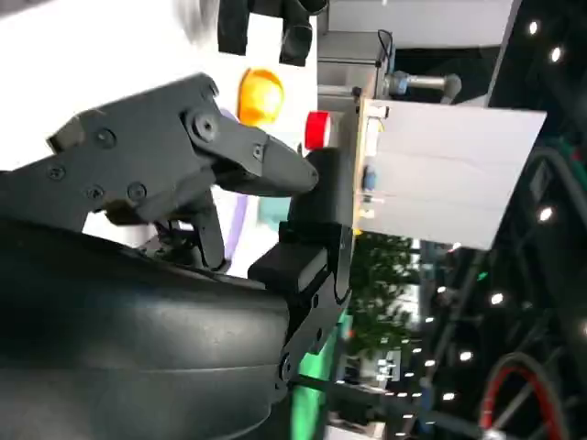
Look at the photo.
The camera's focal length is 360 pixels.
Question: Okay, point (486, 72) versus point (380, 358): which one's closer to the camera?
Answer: point (486, 72)

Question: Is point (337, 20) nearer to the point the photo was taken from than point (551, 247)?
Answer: yes

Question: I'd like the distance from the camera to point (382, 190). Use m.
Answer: 2.45 meters

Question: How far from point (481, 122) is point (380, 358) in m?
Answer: 3.21 meters

